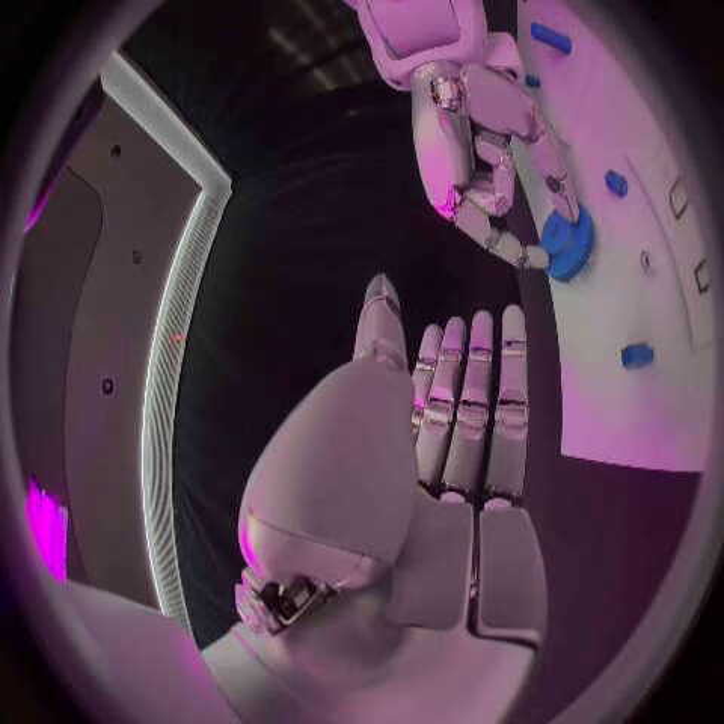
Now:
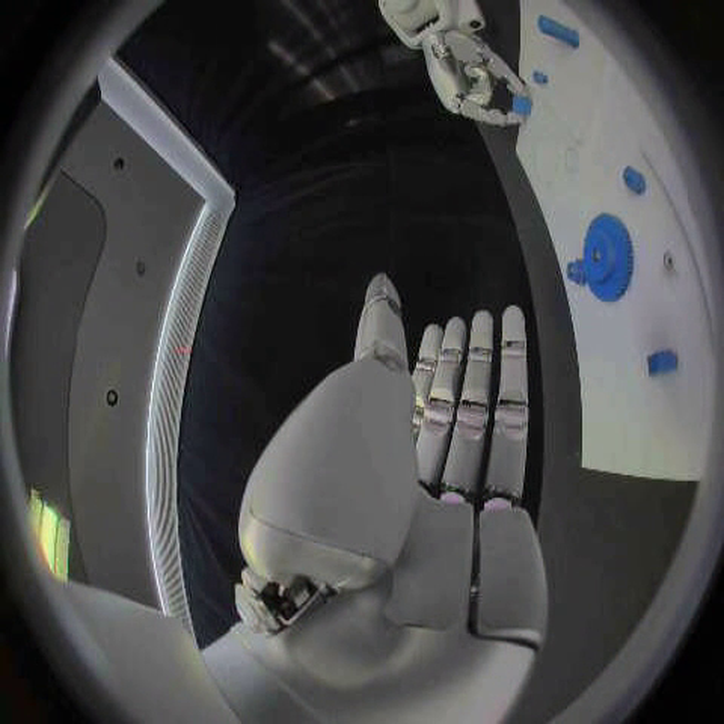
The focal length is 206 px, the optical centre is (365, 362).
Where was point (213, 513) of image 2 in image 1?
[209, 502]
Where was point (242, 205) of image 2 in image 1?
[238, 193]
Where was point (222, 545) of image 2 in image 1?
[218, 534]
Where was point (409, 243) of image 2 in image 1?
[407, 236]
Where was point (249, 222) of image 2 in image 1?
[246, 210]
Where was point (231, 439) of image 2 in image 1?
[227, 428]
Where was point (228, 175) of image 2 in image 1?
[225, 163]
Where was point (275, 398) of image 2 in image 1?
[271, 387]
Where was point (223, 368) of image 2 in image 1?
[220, 357]
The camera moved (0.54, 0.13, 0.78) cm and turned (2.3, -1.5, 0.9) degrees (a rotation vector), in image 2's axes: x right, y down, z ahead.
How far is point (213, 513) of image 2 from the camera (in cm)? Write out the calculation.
Same point in image 1: (209, 502)
Lens distortion: too large to triangulate
Depth by eye: about 68.8 cm
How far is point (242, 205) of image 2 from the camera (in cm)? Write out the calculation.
Same point in image 1: (238, 193)
Lens distortion: too large to triangulate
Depth by eye: about 116.5 cm
